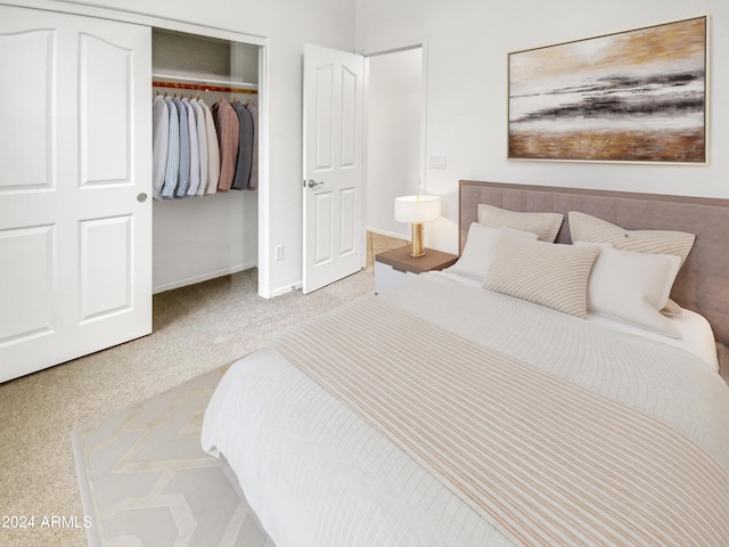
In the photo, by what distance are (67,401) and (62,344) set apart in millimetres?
487

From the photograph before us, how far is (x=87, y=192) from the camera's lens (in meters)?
2.61

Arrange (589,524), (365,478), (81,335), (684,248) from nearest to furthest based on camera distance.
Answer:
1. (589,524)
2. (365,478)
3. (684,248)
4. (81,335)

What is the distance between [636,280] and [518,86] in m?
1.56

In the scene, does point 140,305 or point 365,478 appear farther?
point 140,305

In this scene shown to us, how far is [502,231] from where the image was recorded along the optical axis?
265cm

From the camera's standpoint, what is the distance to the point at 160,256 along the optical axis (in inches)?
153

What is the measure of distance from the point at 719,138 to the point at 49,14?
3.43m

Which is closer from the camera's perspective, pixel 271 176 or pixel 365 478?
pixel 365 478

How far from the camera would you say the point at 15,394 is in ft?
7.70

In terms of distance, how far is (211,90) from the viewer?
3820mm

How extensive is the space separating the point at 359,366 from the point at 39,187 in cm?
206

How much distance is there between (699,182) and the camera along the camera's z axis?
2.38 meters

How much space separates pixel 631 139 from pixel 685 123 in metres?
0.25

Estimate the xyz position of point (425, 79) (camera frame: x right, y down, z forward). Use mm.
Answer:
(468, -1493, 3541)

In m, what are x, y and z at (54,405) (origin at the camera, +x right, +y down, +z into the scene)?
(-1.52, 0.65, 2.26)

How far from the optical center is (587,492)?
3.38 ft

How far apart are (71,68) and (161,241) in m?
1.64

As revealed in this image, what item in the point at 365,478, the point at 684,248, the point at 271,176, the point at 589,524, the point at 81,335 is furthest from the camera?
the point at 271,176

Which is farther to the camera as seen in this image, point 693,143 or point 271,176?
point 271,176

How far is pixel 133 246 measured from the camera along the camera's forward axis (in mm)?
2891

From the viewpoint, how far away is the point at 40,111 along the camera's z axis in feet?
7.86

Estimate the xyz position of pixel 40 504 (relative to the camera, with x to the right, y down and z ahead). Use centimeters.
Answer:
(-116, 82, 165)
